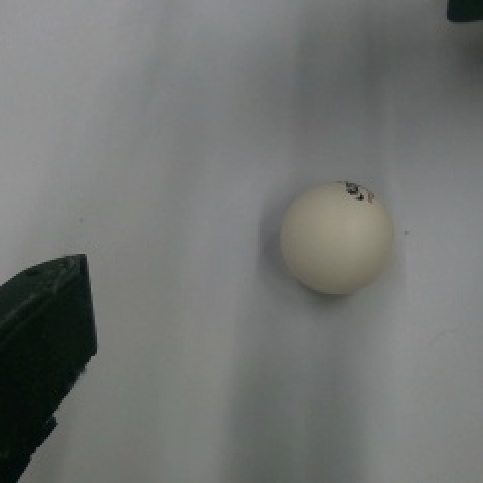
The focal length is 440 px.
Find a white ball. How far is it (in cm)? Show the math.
Pixel: (337, 236)
Endpoints: (297, 199), (376, 277)
Size in the image = √((376 − 297)² + (277 − 199)²) = 111 px
Physical size ≈ 3.8 cm
Distance from the camera = focal length × physical size ÷ size in the image = 440 × 3.8 ÷ 111 = 15.1 cm
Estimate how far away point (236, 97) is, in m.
0.211
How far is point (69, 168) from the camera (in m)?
0.199
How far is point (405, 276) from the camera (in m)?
0.174
